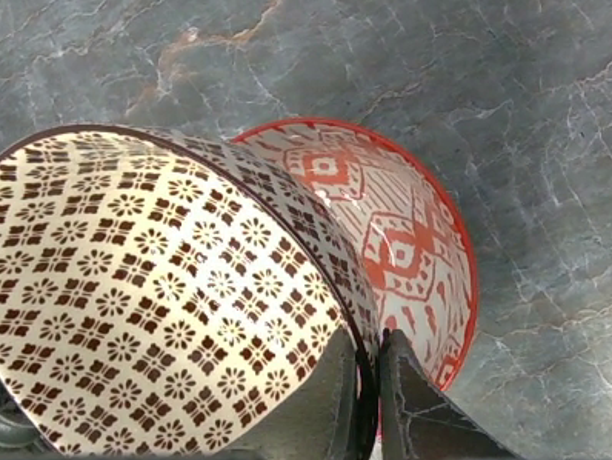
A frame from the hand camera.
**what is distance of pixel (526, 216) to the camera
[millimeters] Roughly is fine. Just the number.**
235

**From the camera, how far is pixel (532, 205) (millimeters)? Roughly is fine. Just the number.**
233

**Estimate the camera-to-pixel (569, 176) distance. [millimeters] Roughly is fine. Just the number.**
226

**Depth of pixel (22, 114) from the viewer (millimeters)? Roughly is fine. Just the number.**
325

